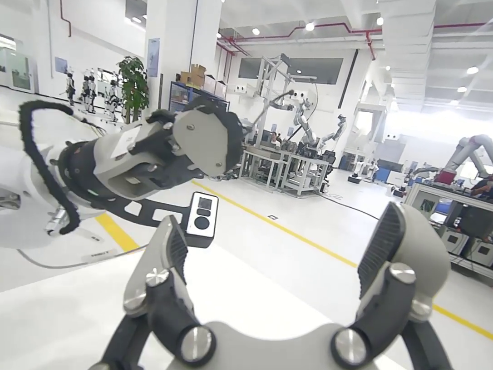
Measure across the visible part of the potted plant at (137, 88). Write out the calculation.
Real size ≈ 46.6 cm
Edges: (122, 90), (147, 87)
Apparent size = √((147 - 122)² + (90 - 87)²) = 25 px
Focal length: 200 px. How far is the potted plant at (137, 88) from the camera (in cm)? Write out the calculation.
Distance = focal length × real size / apparent size = 200 × 46.6 / 25 = 372.8 cm
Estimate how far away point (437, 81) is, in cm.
553.1
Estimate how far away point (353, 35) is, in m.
5.140
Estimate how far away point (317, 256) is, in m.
2.100
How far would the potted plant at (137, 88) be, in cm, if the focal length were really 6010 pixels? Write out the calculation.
Distance = focal length × real size / apparent size = 6010 × 46.6 / 25 = 11202.6 cm
